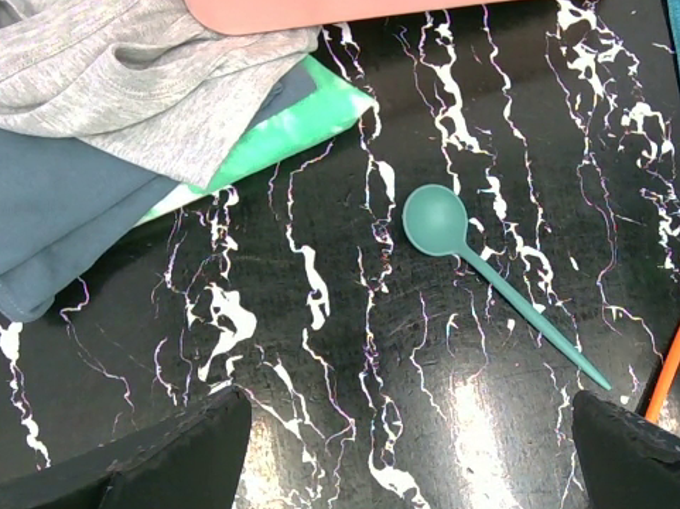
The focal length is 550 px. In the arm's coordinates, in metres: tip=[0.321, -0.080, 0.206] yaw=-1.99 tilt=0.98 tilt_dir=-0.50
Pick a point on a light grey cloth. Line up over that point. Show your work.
Light grey cloth: pixel (113, 68)
Spot straight below the gripper: (378, 395)
Gap right in the picture ≈ -0.136 m
Gap up in the picture ≈ 0.156 m
Picture right, in the arm's axes = (cos(yaw), sin(yaw)) = (cos(-1.99), sin(-1.99)) = (-0.407, -0.913)
Picture up, in the arm's axes = (-sin(yaw), cos(yaw)) = (0.913, -0.407)
Move = gap right * picture right + gap up * picture up = -0.136 * (-0.407, -0.913) + 0.156 * (0.913, -0.407) = (0.198, 0.061) m
Target = tip + move = (0.321, -0.080) + (0.198, 0.061) = (0.519, -0.019) m
Distance to move = sqrt(0.198^2 + 0.061^2) = 0.207 m
Lined up before moving (within 0.02 m)? 0.207 >= 0.02, so no
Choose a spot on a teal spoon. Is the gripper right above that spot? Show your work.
Teal spoon: pixel (434, 217)
Spot straight below the gripper: (378, 395)
Gap right in the picture ≈ 0.031 m
Gap up in the picture ≈ 0.110 m
Picture right, in the arm's axes = (cos(yaw), sin(yaw)) = (cos(-1.99), sin(-1.99)) = (-0.407, -0.913)
Picture up, in the arm's axes = (-sin(yaw), cos(yaw)) = (0.913, -0.407)
Move = gap right * picture right + gap up * picture up = 0.031 * (-0.407, -0.913) + 0.110 * (0.913, -0.407) = (0.088, -0.073) m
Target = tip + move = (0.321, -0.080) + (0.088, -0.073) = (0.409, -0.153) m
Distance to move = sqrt(0.088^2 + (-0.073)^2) = 0.114 m
Lined up (within 0.02 m)? 0.114 >= 0.02, so no
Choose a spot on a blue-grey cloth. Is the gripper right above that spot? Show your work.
Blue-grey cloth: pixel (50, 200)
Spot straight below the gripper: (378, 395)
Gap right in the picture ≈ -0.178 m
Gap up in the picture ≈ 0.100 m
Picture right, in the arm's axes = (cos(yaw), sin(yaw)) = (cos(-1.99), sin(-1.99)) = (-0.407, -0.913)
Picture up, in the arm's axes = (-sin(yaw), cos(yaw)) = (0.913, -0.407)
Move = gap right * picture right + gap up * picture up = -0.178 * (-0.407, -0.913) + 0.100 * (0.913, -0.407) = (0.164, 0.122) m
Target = tip + move = (0.321, -0.080) + (0.164, 0.122) = (0.485, 0.042) m
Distance to move = sqrt(0.164^2 + 0.122^2) = 0.204 m
Lined up (within 0.02 m)? 0.204 >= 0.02, so no
